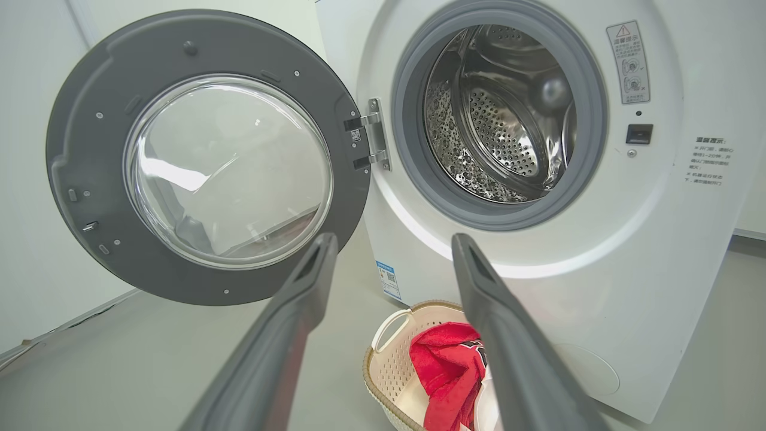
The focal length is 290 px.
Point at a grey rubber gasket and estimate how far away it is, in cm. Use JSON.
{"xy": [482, 214], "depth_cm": 49.8}
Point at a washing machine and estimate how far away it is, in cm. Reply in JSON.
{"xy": [599, 136], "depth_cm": 33.6}
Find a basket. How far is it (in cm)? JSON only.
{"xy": [392, 381], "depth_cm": 57.2}
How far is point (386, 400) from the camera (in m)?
0.44
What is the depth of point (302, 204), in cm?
52.4
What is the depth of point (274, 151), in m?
0.47
